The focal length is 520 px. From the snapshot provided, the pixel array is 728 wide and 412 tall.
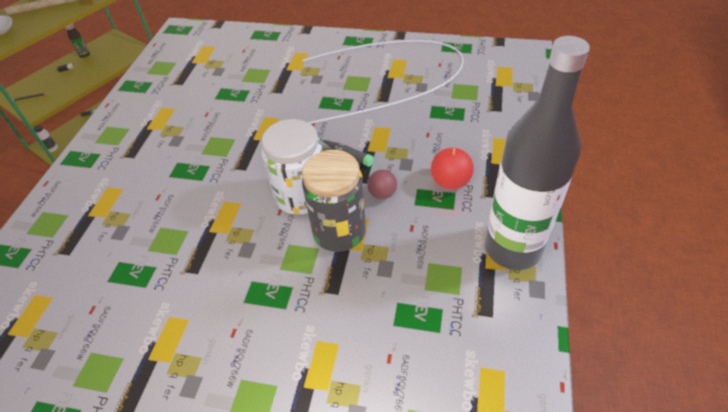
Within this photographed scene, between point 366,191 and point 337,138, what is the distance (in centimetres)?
12.5

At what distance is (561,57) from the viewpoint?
45.3 centimetres

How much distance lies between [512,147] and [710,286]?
1371 millimetres

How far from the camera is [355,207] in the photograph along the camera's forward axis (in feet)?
2.092

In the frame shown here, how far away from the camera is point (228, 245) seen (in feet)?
2.333

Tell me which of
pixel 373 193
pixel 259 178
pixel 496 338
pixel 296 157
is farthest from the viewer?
pixel 259 178

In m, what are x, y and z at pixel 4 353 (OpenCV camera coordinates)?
(-0.432, 0.177, 0.626)

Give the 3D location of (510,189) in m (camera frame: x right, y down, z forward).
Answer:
(0.159, -0.018, 0.567)

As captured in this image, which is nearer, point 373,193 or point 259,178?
point 373,193

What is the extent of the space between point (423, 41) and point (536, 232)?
1.745ft

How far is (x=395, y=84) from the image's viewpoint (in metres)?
0.920

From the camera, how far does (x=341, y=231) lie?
655mm

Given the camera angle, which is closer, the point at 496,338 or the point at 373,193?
the point at 496,338

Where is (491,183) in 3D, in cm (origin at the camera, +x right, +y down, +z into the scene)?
(18.6, -3.3, 75.9)

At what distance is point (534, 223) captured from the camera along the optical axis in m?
0.588

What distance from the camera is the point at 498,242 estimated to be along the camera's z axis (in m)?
0.641

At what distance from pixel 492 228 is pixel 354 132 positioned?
0.305 m

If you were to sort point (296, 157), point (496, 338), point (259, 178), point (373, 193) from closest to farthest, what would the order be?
point (496, 338), point (296, 157), point (373, 193), point (259, 178)

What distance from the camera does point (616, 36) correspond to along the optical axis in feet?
7.835

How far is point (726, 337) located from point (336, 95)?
1306 mm

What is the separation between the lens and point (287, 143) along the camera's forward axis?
0.665 m

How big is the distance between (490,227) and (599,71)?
1895mm

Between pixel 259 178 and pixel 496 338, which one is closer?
pixel 496 338
